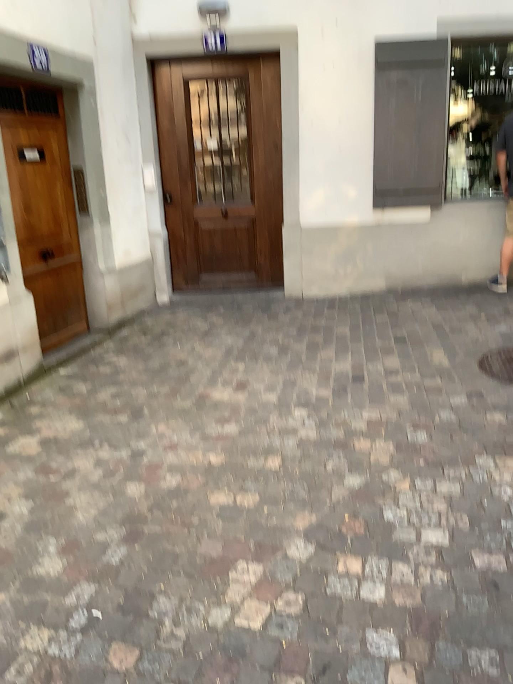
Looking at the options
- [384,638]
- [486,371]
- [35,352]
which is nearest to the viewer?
[384,638]

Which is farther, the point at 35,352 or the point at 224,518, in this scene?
the point at 35,352

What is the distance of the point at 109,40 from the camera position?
4621 millimetres

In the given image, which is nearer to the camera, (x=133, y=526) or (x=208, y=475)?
(x=133, y=526)

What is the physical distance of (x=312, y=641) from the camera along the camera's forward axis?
1.70 meters

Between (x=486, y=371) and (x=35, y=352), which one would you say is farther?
(x=35, y=352)

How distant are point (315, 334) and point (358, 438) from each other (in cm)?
161

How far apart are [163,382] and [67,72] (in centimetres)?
241

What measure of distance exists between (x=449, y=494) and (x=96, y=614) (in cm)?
141

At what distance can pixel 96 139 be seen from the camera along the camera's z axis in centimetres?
452

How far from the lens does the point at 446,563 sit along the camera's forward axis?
6.45ft

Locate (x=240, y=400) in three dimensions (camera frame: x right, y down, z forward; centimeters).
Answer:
(-10, 35, 331)

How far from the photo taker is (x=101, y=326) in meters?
4.83

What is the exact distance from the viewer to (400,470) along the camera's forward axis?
250 cm

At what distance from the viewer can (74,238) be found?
15.1ft

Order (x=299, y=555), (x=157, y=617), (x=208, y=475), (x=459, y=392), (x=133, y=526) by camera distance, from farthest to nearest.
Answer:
(x=459, y=392)
(x=208, y=475)
(x=133, y=526)
(x=299, y=555)
(x=157, y=617)

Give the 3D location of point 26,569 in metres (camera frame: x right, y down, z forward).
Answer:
(-0.83, 0.83, 2.07)

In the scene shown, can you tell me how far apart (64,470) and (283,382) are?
1.39 metres

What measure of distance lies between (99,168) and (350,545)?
12.0 ft

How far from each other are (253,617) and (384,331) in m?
2.75

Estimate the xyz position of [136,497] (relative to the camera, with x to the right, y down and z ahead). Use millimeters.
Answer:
(-519, 671, 2445)

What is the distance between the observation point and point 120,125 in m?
4.97

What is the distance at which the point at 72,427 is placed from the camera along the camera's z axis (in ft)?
10.3
